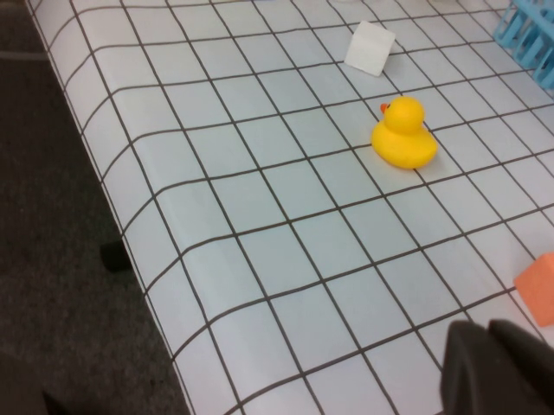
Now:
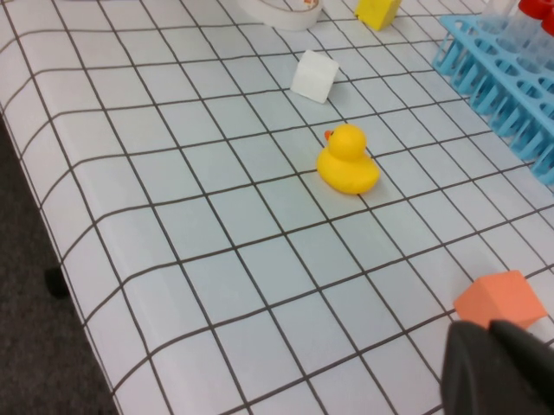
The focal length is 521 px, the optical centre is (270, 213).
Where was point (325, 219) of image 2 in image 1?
[379, 194]
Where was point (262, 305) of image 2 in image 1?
[317, 279]
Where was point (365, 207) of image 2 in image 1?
[422, 182]
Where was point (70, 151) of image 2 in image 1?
[130, 126]
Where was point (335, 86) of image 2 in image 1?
[390, 58]
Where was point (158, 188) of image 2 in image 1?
[214, 162]
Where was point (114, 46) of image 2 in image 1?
[169, 21]
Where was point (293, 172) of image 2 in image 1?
[347, 147]
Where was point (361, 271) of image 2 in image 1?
[417, 247]
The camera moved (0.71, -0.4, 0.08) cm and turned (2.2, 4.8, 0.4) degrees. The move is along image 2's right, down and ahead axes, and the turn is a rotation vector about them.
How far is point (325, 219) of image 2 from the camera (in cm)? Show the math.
In image 1: (379, 194)
Lens distortion: small
Without the rotation = (379, 194) rotated by (-2.2, -4.8, -0.4) degrees = (334, 214)
Parallax in x = 334 - 325 = 9 px, too small to triangulate
Depth by eye ≈ 38.9 cm
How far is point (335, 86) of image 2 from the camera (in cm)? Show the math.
In image 1: (390, 58)
Lens distortion: small
Without the rotation = (390, 58) rotated by (-2.2, -4.8, -0.4) degrees = (343, 81)
Parallax in x = 343 - 335 = 8 px, too small to triangulate
Depth by eye ≈ 50.2 cm
